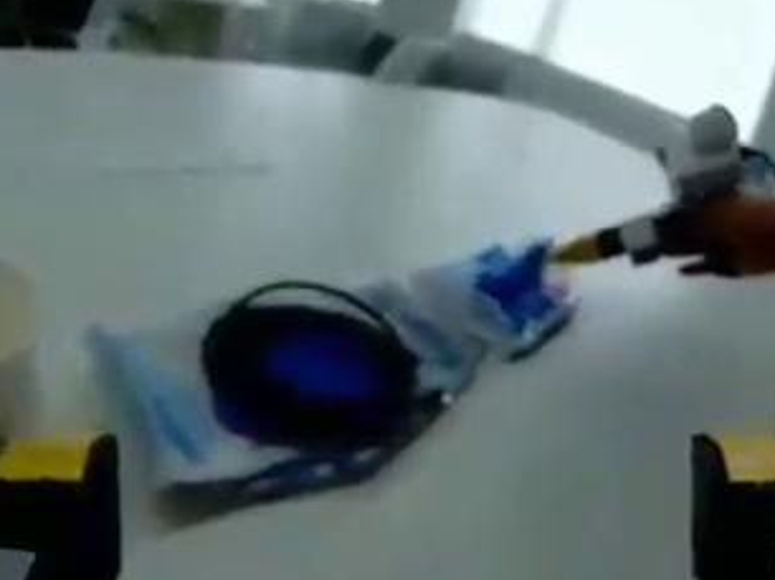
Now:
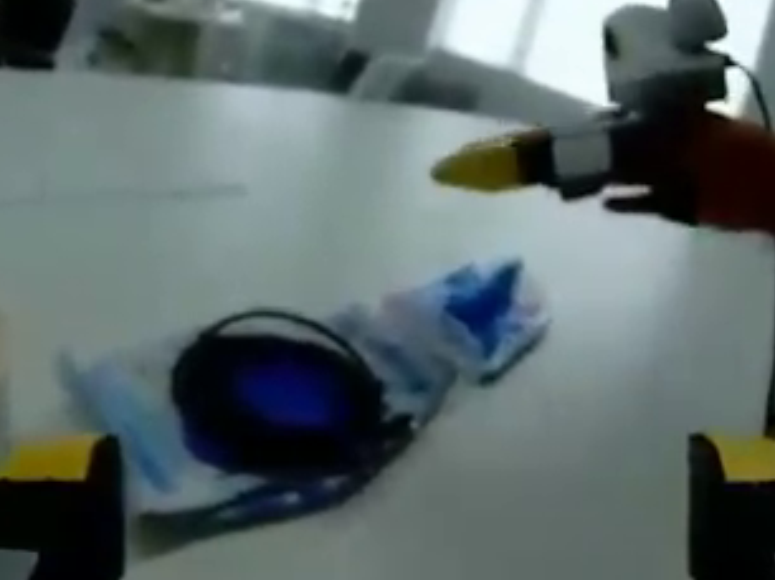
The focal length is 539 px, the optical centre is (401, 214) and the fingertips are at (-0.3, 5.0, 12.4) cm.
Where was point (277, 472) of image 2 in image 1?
[309, 444]
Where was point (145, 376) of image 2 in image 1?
[176, 346]
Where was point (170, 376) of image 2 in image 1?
[201, 346]
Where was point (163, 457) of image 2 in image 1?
[193, 427]
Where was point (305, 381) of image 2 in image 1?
[336, 352]
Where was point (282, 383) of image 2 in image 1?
[313, 355]
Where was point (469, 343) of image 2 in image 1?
[500, 319]
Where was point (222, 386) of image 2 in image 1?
[252, 358]
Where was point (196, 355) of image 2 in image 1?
[226, 326]
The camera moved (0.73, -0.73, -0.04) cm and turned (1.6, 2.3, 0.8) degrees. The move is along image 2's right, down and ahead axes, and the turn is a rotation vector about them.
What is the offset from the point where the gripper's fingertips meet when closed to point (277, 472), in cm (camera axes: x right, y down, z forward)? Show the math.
Match in image 1: (309, 444)
Lens distortion: too large to triangulate
Estimated depth ≈ 22.8 cm
Right of the camera ≈ -5.9 cm
Down from the camera ≈ 12.1 cm
Offset = (right, down, depth) - fingertips = (-5.9, 12.1, 22.8) - (-0.3, 5.0, 12.4) = (-5.6, 7.1, 10.4) cm
Between the fingers? no
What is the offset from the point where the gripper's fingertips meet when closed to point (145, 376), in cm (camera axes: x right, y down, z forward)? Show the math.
Match in image 1: (176, 346)
Lens distortion: too large to triangulate
Estimated depth ≈ 25.5 cm
Right of the camera ≈ -13.7 cm
Down from the camera ≈ 8.6 cm
Offset = (right, down, depth) - fingertips = (-13.7, 8.6, 25.5) - (-0.3, 5.0, 12.4) = (-13.4, 3.6, 13.1) cm
Between the fingers? no
